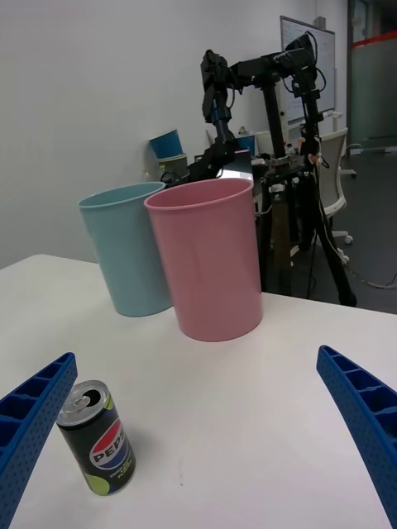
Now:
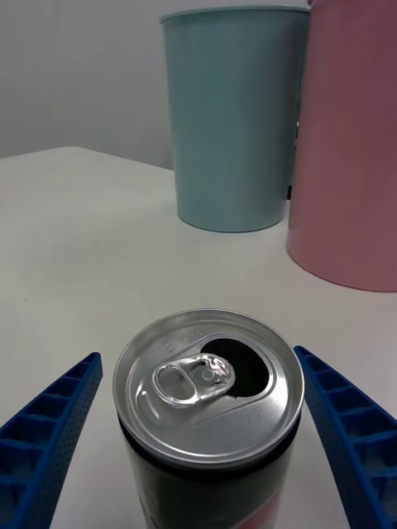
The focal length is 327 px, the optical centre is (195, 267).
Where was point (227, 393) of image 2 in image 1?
[85, 404]
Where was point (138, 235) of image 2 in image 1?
[87, 328]
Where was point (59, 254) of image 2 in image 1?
[36, 351]
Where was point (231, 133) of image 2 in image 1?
[130, 261]
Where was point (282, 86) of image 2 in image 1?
[153, 232]
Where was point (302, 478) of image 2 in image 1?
[153, 444]
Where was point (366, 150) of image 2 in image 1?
[186, 275]
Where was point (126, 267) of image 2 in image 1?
[79, 353]
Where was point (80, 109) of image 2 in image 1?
[43, 211]
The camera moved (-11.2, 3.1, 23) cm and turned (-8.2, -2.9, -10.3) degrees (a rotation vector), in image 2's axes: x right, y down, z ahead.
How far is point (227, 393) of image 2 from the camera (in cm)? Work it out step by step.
In image 1: (85, 404)
Lens distortion: small
With the camera's turn undone = (85, 404) rotated by (8.2, 2.9, 10.3) degrees = (90, 331)
Shift in x = 90 - 227 = -137 px
Pixels from centre = 90 - 195 = -105 px
Depth = (focal length * move right - pixels from centre * move ahead) / shift = (327 * (-11.2) - (-105) * 23) / (-137) = (-3662.4 - (-2415)) / (-137) = -1247.4 / (-137) = 9.1 cm
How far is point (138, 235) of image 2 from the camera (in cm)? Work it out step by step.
In image 1: (87, 328)
Lens distortion: small
With the camera's turn undone = (87, 328) rotated by (8.2, 2.9, 10.3) degrees = (101, 262)
Shift in x = 101 - 138 = -37 px
Pixels from centre = 101 - 195 = -94 px
Depth = (focal length * move right - pixels from centre * move ahead) / shift = (327 * (-11.2) - (-94) * 23) / (-37) = (-3662.4 - (-2162)) / (-37) = -1500.4 / (-37) = 40.6 cm
